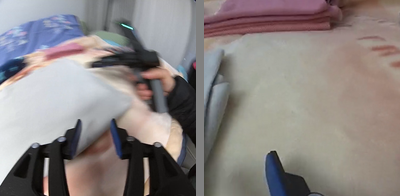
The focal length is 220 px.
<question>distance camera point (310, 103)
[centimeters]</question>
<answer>15.5 centimeters</answer>
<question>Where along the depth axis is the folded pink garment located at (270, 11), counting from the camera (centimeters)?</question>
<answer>25.8 centimeters</answer>
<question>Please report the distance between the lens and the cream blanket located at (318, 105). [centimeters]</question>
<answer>15.2 centimeters</answer>
